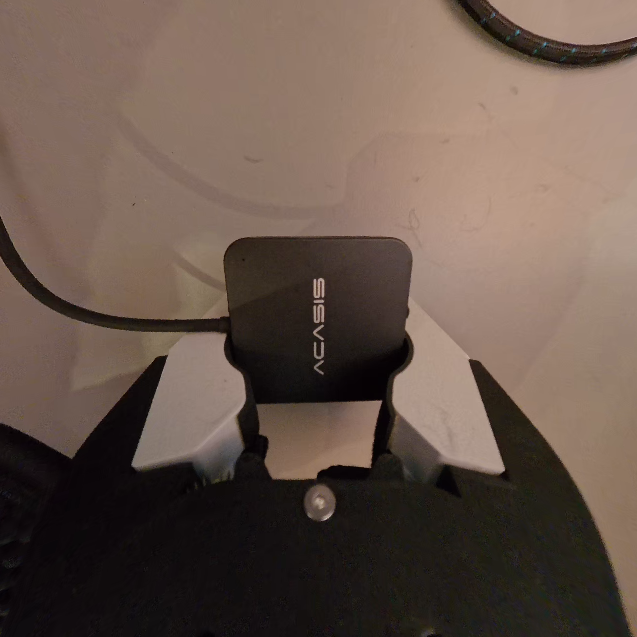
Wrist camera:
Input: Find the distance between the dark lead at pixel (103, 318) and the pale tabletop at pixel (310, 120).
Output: 13.1 cm
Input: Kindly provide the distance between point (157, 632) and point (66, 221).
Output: 18.4 cm
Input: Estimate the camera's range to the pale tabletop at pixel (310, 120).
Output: 13.7 cm
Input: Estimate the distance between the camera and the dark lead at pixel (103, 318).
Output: 9.7 cm
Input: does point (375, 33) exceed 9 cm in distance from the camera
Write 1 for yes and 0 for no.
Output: 1
